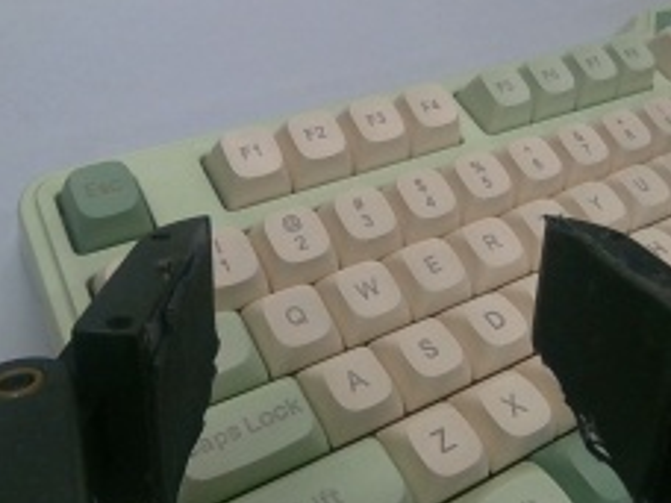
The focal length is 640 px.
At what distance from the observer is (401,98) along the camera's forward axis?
7.27 inches

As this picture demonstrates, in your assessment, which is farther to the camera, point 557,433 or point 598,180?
point 598,180

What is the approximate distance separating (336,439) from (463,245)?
0.061 meters

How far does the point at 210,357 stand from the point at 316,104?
16.4 cm

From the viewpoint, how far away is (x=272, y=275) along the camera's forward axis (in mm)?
148

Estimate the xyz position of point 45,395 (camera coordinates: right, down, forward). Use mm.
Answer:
(-30, 15, 65)

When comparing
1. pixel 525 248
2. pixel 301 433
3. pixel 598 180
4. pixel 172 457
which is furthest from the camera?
pixel 598 180

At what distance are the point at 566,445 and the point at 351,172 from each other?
0.282 ft

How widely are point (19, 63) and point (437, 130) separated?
0.513 ft

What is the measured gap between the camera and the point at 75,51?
239mm

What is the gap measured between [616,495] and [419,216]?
0.075m

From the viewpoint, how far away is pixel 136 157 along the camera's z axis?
0.166 metres

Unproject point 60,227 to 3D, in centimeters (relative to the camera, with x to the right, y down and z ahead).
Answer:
(-6.5, -0.6, 14.9)

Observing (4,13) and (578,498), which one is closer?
(578,498)

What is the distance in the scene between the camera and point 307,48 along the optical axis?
0.262m

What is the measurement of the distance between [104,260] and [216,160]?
0.125ft

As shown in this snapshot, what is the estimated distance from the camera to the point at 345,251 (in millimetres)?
156

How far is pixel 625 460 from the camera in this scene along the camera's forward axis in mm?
80

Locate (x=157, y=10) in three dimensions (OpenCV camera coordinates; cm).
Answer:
(-7.5, -10.1, 26.5)

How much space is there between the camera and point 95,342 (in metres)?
0.068

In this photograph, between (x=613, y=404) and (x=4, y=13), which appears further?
(x=4, y=13)

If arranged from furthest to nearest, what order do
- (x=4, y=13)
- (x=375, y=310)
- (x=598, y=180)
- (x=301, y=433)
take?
(x=4, y=13), (x=598, y=180), (x=375, y=310), (x=301, y=433)

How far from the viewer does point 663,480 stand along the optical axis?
7.4cm
